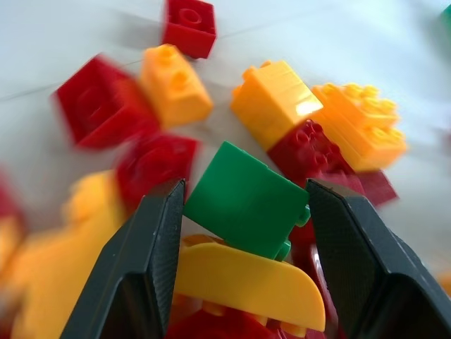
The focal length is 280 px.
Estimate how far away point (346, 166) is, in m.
0.155
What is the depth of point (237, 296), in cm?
9.4
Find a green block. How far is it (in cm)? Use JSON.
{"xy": [246, 204], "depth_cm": 10.0}
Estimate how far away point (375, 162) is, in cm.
16.0
